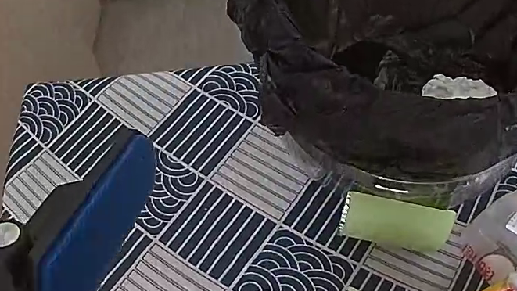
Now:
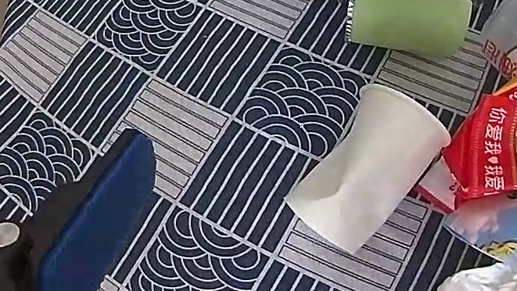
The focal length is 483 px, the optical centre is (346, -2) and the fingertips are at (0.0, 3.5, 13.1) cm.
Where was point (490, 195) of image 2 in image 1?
out of view
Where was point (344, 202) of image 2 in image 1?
out of view
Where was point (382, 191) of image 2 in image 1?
out of view
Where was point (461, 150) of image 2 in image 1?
out of view
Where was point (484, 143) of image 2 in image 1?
out of view
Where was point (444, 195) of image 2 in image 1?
out of view
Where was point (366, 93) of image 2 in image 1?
out of view
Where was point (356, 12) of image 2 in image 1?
[348, 216]
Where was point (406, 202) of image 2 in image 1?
out of view
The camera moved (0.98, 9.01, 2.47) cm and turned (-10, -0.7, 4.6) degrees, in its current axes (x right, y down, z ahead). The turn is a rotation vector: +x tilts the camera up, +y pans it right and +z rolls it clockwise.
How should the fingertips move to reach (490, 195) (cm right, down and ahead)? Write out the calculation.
Match in image 1: out of view, so can't triangulate
Estimated depth ≈ 25.0 cm
Right of the camera ≈ 8.2 cm
Down from the camera ≈ 11.2 cm
Offset = (right, down, depth) - fingertips = (8.2, 11.2, 25.0) - (0.0, 3.5, 13.1) = (8.2, 7.7, 11.9) cm
Between the fingers? no
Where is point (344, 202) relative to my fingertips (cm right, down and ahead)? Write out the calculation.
Match in image 1: out of view, so can't triangulate
Estimated depth ≈ 24.1 cm
Right of the camera ≈ -0.1 cm
Down from the camera ≈ 10.8 cm
Offset = (right, down, depth) - fingertips = (-0.1, 10.8, 24.1) - (0.0, 3.5, 13.1) = (-0.1, 7.3, 11.0) cm
Between the fingers? no
